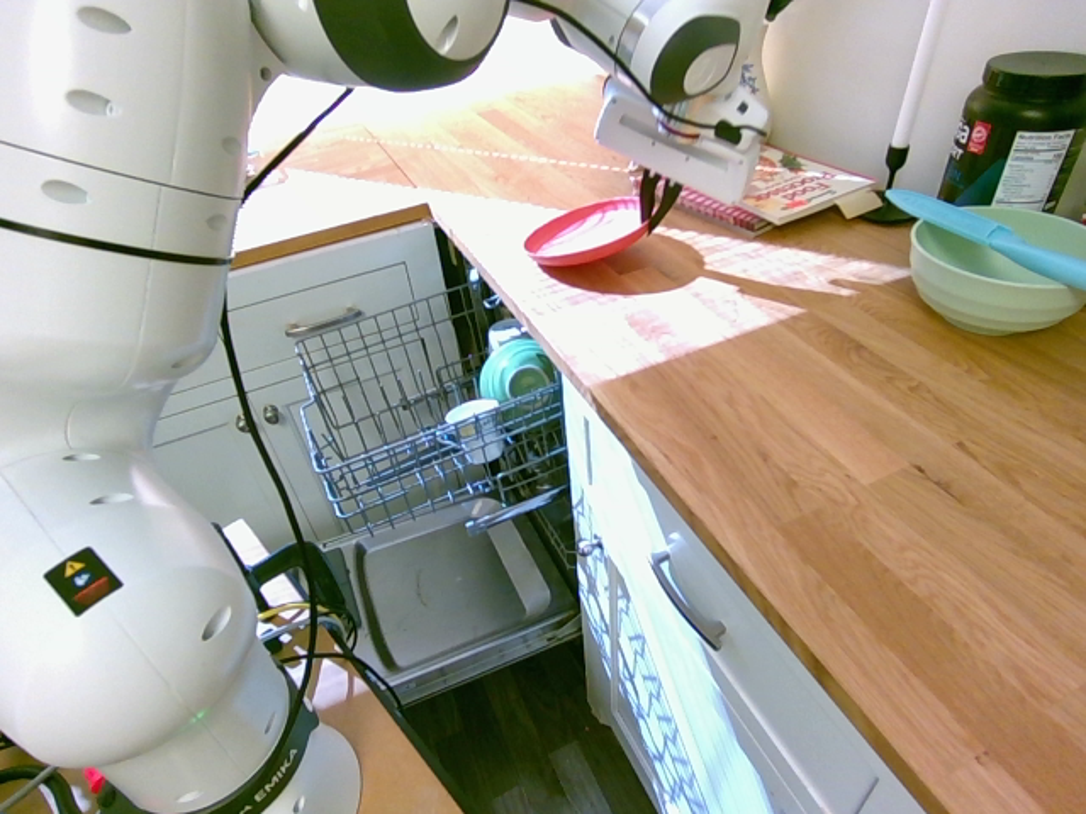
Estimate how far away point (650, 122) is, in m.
0.777
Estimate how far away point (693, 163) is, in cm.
78.2
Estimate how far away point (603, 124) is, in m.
0.807
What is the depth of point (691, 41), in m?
0.588
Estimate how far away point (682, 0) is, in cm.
58.6
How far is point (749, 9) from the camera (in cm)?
63.2
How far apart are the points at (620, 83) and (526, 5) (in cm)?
36.8
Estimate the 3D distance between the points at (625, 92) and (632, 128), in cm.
4.1
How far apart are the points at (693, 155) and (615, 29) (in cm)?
20.2
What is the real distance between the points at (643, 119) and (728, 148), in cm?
10.9
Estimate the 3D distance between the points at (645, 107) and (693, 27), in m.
0.181
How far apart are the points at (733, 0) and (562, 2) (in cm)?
25.8
